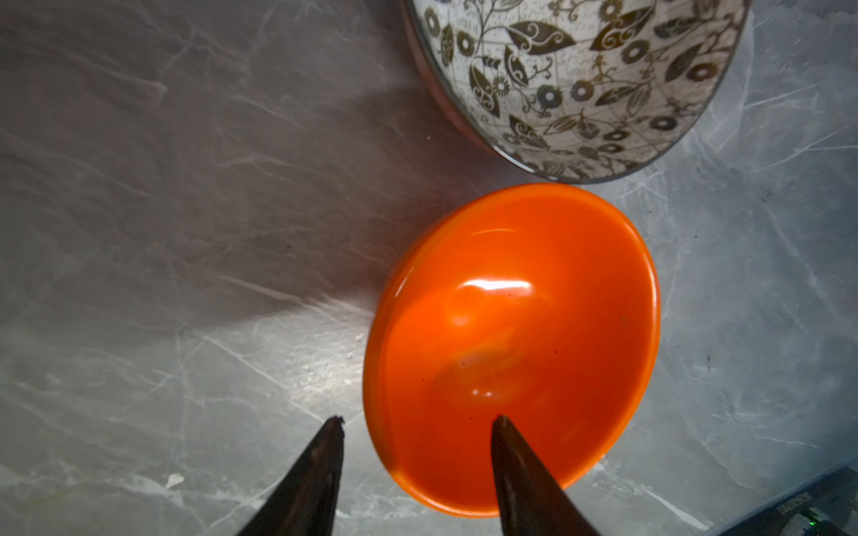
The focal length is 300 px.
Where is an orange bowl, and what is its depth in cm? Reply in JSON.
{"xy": [516, 322], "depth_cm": 13.5}
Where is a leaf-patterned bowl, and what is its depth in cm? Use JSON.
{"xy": [576, 84], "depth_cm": 13.0}
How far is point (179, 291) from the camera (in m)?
0.12
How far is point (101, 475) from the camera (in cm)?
12.6
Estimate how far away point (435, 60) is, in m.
0.07
